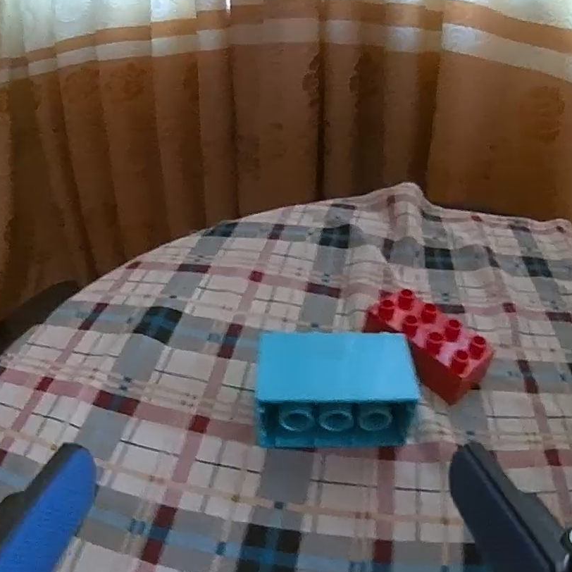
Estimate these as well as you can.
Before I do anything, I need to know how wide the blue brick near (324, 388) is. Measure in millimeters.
63 millimeters
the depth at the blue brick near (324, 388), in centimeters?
16.1 centimeters
